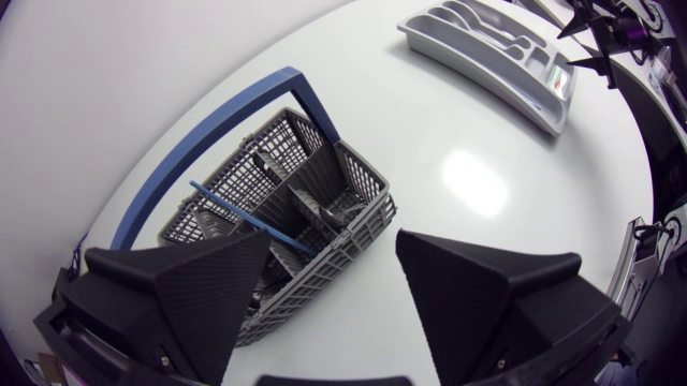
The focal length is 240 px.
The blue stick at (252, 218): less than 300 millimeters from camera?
Yes
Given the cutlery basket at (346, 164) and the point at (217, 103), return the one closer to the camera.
The cutlery basket at (346, 164) is nearer the lens.
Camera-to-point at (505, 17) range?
Estimated at 386 millimeters.
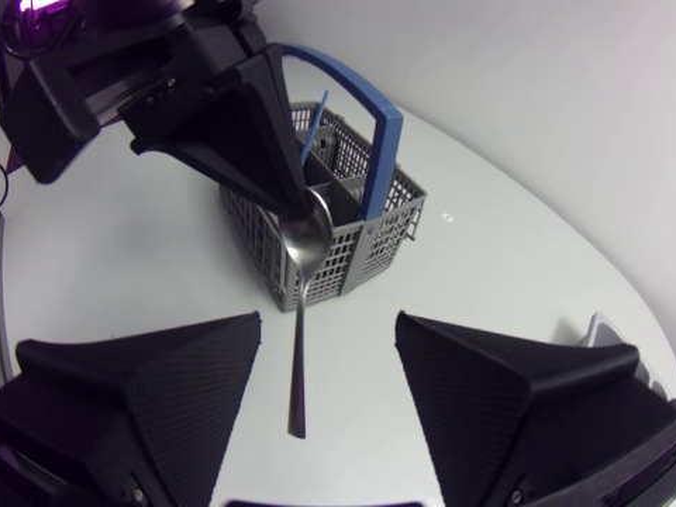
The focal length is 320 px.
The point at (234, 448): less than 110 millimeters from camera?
No
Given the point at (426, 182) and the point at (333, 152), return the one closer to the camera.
The point at (333, 152) is nearer the lens.
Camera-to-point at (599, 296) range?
Estimated at 419 millimeters.
